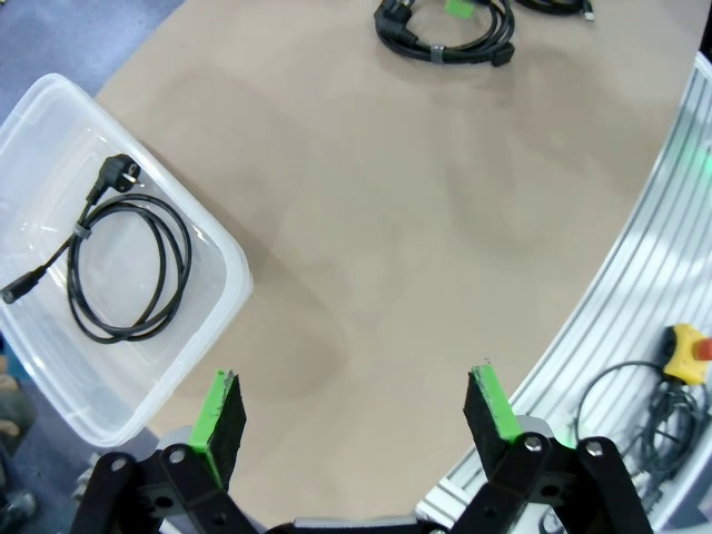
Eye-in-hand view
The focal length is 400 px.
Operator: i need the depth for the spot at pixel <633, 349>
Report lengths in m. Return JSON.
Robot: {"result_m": 0.512}
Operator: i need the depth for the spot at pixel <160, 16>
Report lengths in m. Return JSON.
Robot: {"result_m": 1.388}
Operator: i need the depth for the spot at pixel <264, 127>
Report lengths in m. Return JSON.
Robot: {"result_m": 0.394}
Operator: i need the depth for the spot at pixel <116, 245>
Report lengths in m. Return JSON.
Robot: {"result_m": 0.376}
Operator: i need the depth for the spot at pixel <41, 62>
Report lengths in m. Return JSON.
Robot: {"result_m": 1.390}
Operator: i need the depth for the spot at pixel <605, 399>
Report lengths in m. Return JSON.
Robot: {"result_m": 0.506}
